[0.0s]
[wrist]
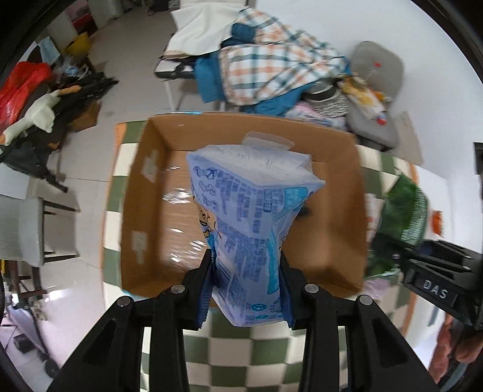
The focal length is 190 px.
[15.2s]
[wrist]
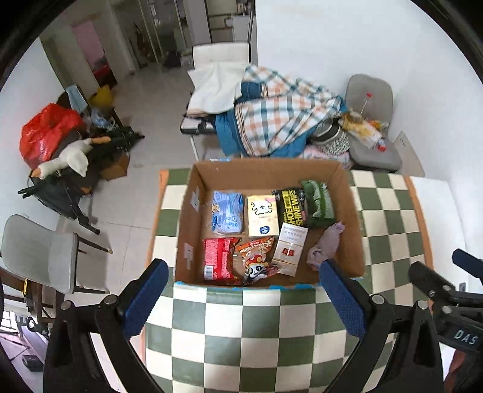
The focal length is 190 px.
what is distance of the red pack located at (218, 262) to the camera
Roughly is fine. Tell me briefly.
36 cm from the camera.
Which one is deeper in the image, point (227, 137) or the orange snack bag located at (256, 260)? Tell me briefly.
Probably point (227, 137).
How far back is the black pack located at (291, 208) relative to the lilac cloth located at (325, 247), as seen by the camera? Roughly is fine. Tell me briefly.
7 cm farther.
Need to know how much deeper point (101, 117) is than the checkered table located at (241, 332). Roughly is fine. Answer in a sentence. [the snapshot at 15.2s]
That's about 97 cm.
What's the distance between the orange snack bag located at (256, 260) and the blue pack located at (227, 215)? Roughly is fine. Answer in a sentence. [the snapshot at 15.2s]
My estimate is 11 cm.
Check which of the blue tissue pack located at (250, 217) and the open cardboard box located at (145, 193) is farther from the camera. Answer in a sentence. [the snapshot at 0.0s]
It's the open cardboard box.
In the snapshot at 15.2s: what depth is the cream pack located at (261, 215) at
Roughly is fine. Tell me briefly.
Somewhere near 39 cm.
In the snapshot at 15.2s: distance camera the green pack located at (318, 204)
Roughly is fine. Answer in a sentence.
That's 38 cm.
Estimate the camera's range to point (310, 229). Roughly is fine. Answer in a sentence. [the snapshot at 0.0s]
It's 33 cm away.
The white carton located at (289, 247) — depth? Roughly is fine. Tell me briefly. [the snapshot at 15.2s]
Approximately 37 cm.
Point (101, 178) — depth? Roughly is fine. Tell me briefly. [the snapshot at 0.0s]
Close to 101 cm.
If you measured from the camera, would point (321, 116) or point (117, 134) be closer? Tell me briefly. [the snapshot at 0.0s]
Closer: point (117, 134)
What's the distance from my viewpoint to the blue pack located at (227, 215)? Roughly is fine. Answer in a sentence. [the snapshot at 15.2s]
It's 39 cm away.
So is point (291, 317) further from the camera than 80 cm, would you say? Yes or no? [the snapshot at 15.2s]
no
